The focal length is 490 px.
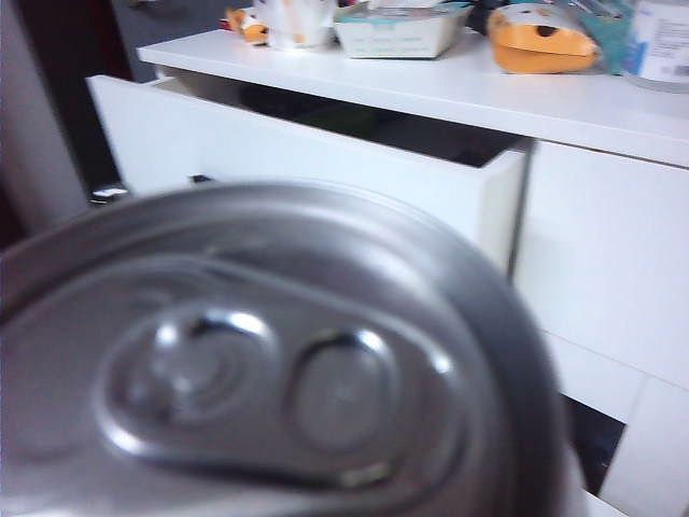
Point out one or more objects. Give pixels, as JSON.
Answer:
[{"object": "drawer", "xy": [311, 162]}]

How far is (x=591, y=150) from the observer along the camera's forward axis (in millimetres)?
375

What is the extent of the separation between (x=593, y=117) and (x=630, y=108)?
0.038 meters

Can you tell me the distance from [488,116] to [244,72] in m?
0.323

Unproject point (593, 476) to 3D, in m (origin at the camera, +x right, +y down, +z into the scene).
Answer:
(0.266, 0.241, 0.539)

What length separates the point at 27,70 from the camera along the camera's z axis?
177.2 cm

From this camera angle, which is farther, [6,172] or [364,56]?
[6,172]

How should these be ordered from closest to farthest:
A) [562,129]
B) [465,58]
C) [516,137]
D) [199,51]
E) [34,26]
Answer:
[562,129], [516,137], [465,58], [199,51], [34,26]

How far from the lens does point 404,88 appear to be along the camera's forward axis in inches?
18.65

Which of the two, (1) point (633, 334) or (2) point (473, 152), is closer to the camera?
(1) point (633, 334)

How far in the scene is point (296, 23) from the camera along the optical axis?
1.966 feet

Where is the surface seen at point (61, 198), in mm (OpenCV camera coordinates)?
(-1370, -276, 2335)

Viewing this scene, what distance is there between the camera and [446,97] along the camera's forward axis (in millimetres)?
443

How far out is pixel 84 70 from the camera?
69.10 inches

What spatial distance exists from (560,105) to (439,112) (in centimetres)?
10.0

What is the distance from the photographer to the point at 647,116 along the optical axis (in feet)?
1.216

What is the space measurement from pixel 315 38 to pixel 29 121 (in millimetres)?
2008

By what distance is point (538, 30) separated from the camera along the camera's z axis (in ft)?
1.498
